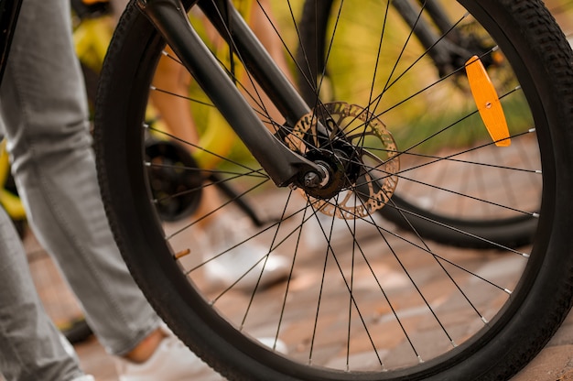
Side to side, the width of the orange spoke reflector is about 0.03 m.
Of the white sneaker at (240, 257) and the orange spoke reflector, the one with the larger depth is the white sneaker.
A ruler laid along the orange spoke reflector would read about 0.14 m.
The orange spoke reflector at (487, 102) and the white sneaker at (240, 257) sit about 1.41 m from each other.
